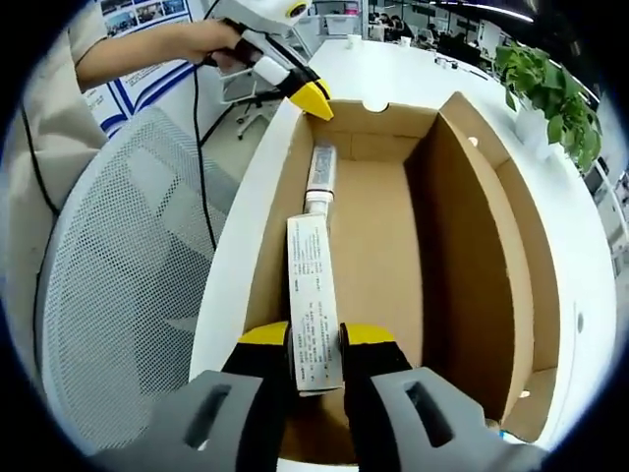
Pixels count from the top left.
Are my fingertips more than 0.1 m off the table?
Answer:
no
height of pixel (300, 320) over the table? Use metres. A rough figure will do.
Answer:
0.07
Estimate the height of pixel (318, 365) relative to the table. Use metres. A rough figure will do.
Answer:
0.07
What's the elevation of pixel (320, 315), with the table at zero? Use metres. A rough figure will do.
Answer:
0.07
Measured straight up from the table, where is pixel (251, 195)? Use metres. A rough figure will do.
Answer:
0.00
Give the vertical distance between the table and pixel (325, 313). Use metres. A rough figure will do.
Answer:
0.07
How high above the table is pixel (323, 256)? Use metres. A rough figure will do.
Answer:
0.06
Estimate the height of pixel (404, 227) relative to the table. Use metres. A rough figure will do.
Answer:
0.00
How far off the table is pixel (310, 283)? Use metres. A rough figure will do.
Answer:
0.06
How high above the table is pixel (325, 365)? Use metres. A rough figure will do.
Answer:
0.07
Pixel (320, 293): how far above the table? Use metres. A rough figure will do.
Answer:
0.06
